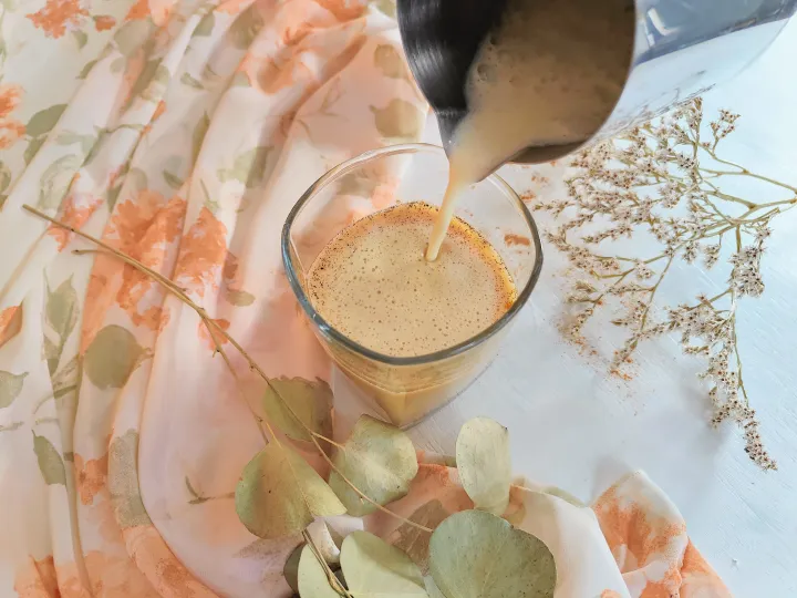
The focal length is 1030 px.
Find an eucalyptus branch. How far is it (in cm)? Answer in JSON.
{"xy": [218, 348], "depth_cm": 34.5}
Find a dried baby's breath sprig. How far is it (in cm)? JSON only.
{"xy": [684, 228], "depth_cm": 36.4}
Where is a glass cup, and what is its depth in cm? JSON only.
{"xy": [383, 192], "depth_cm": 39.5}
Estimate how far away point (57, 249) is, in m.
0.380
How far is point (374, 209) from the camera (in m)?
0.394
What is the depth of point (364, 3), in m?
0.439
